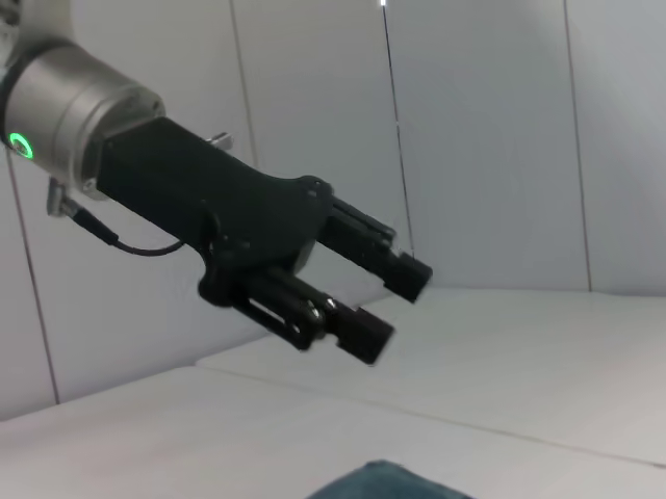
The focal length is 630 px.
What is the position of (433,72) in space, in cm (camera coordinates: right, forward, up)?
(17.9, 121.4, 34.4)

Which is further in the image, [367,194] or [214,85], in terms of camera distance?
[367,194]

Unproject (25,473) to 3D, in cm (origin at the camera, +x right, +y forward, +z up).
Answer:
(-31.0, 62.6, -22.0)

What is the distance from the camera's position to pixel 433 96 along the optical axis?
1.224 meters

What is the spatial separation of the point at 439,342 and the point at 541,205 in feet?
1.192

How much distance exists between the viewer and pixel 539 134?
1.102 meters

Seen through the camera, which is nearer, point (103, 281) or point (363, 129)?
point (103, 281)

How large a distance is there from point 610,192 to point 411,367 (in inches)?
19.01

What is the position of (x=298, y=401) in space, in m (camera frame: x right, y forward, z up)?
(-0.049, 0.741, -0.177)

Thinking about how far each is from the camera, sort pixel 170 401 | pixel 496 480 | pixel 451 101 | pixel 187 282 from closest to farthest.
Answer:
pixel 496 480 → pixel 170 401 → pixel 187 282 → pixel 451 101

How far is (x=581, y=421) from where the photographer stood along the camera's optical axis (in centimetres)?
58.0

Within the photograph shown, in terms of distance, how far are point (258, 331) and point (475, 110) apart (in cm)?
56.6

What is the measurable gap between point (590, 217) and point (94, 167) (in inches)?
36.50

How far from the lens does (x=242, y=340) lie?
106.4 centimetres

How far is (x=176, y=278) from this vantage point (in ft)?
3.196

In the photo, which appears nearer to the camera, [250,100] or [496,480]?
[496,480]

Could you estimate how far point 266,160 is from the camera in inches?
42.29

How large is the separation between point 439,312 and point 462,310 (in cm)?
4.1

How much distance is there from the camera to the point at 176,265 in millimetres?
973

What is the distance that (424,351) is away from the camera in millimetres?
885

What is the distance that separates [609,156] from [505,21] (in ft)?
0.977

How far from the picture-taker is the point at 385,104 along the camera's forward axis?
4.137ft

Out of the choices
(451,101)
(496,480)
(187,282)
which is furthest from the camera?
(451,101)
